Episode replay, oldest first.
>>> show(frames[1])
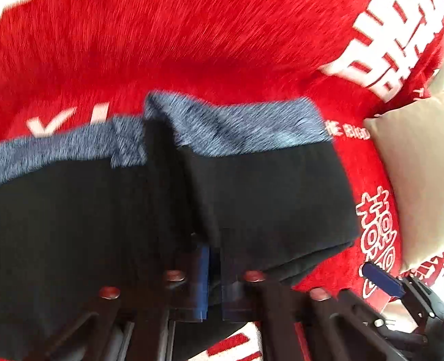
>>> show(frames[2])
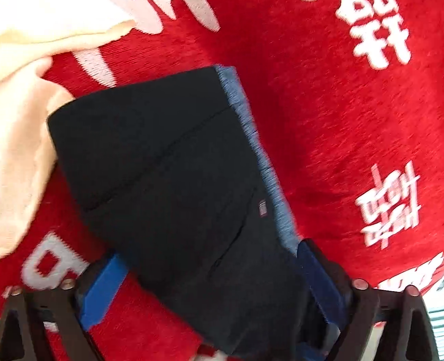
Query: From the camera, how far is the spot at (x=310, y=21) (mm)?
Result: Approximately 157mm.
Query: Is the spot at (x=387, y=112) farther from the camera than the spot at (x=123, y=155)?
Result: Yep.
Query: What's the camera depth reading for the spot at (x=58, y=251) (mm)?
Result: About 77mm.
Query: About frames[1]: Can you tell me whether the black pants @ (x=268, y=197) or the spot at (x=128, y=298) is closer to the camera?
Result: Going with the spot at (x=128, y=298).
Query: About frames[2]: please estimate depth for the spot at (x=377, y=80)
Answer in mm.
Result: The camera is 186mm from the spot at (x=377, y=80).
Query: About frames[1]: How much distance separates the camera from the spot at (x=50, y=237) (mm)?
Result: The camera is 127mm from the spot at (x=50, y=237).
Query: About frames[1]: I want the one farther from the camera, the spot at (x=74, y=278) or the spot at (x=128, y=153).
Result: That's the spot at (x=128, y=153).
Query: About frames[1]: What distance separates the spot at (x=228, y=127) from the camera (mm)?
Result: Estimated at 190mm.
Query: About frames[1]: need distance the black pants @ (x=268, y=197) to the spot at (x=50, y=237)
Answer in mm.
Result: About 193mm, straight-line.
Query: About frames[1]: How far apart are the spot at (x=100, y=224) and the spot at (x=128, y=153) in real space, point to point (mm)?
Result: Somewhere around 65mm.
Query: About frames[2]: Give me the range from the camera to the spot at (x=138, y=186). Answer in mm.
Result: It's 105mm away.
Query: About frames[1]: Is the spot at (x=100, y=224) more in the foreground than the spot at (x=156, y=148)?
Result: Yep.
